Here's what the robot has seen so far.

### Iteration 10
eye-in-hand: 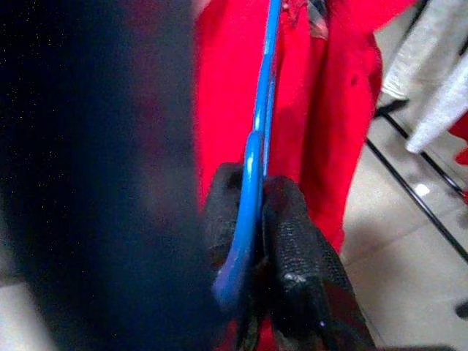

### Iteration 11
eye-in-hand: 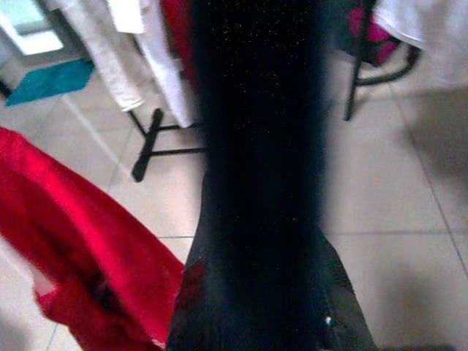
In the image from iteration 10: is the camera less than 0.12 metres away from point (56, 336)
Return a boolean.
true
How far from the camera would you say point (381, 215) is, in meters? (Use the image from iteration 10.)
roughly 0.877 metres
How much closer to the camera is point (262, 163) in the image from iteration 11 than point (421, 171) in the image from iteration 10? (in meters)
0.851 metres
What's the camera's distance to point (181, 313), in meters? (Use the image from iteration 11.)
roughly 0.060 metres
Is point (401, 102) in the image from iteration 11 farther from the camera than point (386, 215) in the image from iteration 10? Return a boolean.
true
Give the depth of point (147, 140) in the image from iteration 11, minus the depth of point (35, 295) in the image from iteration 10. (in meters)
0.967 metres
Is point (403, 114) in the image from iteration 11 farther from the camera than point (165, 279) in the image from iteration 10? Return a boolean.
true
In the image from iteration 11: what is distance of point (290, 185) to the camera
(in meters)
roughly 0.074 metres
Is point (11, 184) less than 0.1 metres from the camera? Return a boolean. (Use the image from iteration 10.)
true
